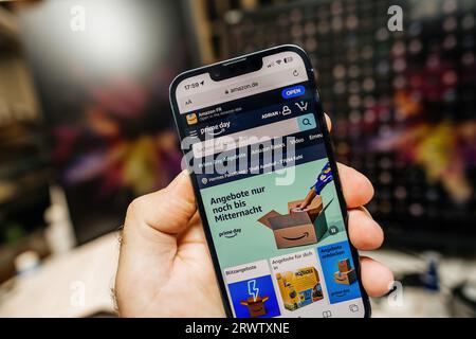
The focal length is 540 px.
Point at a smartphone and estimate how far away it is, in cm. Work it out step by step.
Position in the image: (268, 186)
Edge pixels: (230, 59), (306, 316)
Size in the image = √((306 − 230)² + (316 − 59)²) = 268 px
Physical size ≈ 13.4 cm
Distance from the camera = focal length × physical size / size in the image = 540 × 13.4 / 268 = 27.0 cm
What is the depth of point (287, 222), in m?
0.270
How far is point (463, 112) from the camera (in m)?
0.376
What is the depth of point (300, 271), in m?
0.273
